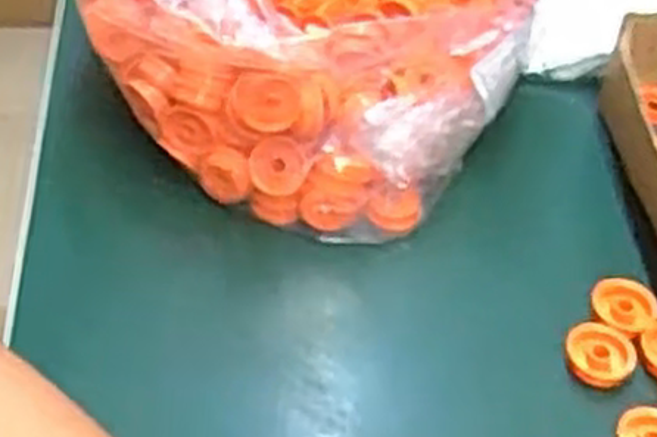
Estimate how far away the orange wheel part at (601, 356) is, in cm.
44.5
